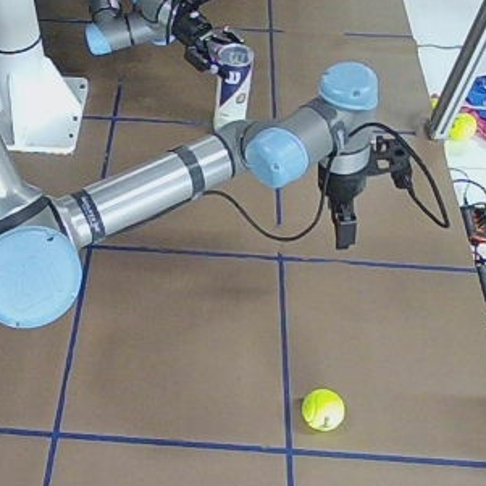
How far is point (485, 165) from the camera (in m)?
1.533
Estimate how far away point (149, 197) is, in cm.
83.7
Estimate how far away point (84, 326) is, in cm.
114.4
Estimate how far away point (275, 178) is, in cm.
78.3
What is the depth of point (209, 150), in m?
0.864
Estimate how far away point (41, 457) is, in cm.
100.0
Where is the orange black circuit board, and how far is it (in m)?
(477, 217), 1.386 m
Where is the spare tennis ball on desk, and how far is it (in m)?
(462, 126), 1.549 m
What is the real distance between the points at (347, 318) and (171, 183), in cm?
51.0
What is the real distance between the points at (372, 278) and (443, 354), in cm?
19.7
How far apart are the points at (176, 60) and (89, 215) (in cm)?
95.0
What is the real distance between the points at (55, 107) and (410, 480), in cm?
109.2
